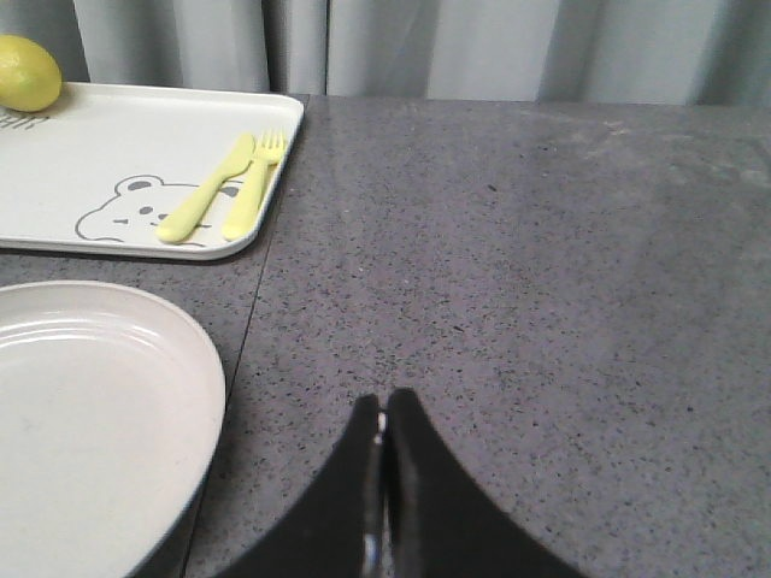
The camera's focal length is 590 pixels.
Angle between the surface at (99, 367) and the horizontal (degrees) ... 13 deg
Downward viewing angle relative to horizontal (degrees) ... 39 deg
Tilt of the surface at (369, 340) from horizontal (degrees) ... 0 deg
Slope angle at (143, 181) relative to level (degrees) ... 0 deg
